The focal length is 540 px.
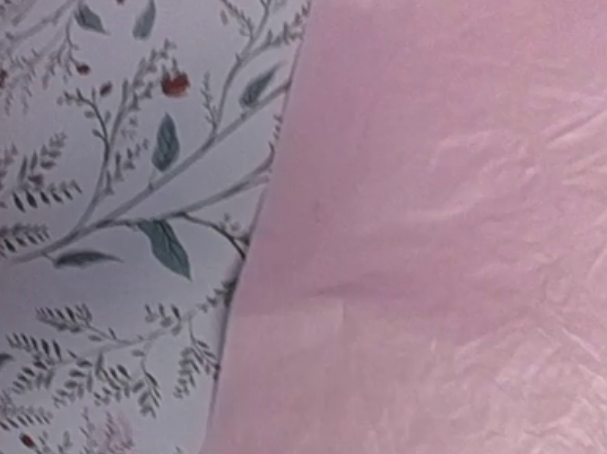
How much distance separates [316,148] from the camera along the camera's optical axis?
26.0 centimetres

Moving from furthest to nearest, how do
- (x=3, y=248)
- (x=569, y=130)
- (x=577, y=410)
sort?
(x=3, y=248) → (x=569, y=130) → (x=577, y=410)

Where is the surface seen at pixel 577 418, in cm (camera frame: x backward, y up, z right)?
(-22.0, -8.7, 13.1)

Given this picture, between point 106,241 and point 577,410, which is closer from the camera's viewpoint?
point 577,410

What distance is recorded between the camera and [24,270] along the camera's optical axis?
10.59 inches

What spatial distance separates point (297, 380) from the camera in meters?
0.241

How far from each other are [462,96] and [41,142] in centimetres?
23.2

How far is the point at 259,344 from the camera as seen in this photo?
0.808 feet

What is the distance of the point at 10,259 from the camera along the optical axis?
10.70 inches

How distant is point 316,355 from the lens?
0.242 m

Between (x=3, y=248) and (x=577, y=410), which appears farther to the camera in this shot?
(x=3, y=248)

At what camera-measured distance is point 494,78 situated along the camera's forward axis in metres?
0.256

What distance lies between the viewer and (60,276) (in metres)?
0.266

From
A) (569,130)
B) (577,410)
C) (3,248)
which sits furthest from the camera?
(3,248)

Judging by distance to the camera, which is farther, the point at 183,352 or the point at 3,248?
the point at 3,248

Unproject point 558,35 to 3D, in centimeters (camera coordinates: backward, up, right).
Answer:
(-25.6, 10.3, 13.8)

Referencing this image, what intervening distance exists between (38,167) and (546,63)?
11.14 inches

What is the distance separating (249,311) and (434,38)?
6.58 inches

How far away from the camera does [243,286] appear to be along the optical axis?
0.252 meters

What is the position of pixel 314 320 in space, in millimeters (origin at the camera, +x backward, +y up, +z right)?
(-245, -43, 5)

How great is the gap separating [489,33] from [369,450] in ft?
0.708

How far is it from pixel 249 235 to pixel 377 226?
61 millimetres

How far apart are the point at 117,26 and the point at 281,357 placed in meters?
0.211
